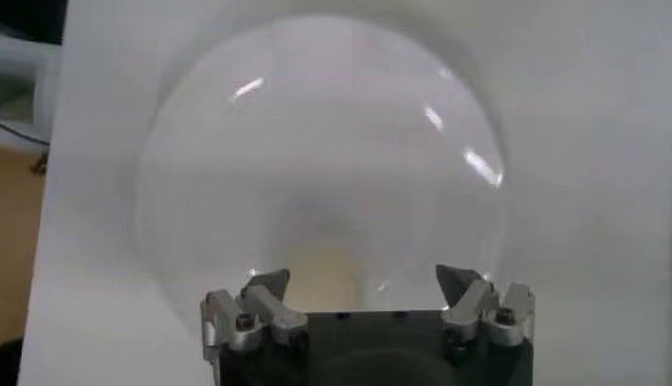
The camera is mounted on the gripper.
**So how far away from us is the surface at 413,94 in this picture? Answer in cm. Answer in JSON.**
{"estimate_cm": 36.6}

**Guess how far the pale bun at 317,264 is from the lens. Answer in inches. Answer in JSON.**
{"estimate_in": 14.2}

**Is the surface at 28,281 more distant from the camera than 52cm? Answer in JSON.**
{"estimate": true}

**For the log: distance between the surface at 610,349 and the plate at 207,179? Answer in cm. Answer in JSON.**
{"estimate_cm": 41.9}

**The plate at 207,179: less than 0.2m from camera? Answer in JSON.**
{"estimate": false}

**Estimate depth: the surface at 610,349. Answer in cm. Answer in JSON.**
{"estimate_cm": 38.0}

